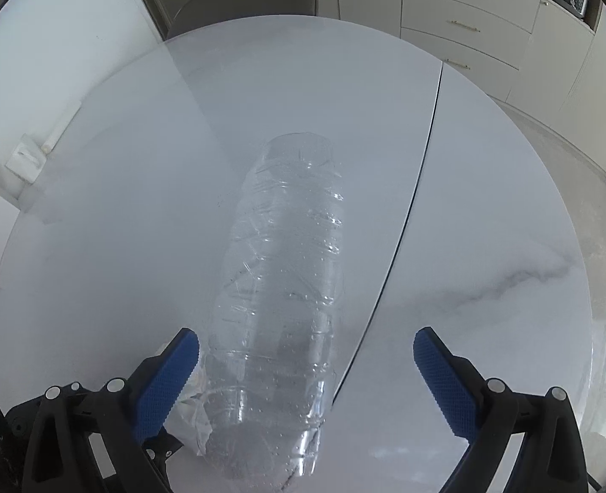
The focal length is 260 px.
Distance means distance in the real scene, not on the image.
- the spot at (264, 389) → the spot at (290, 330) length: 1.1 in
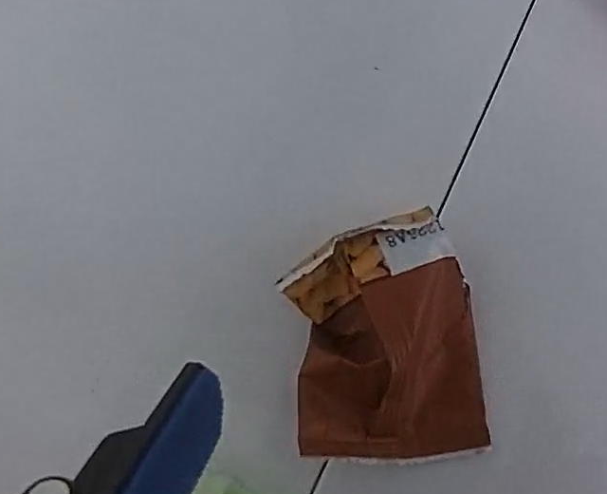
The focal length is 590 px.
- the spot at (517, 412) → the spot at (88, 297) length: 5.3 in
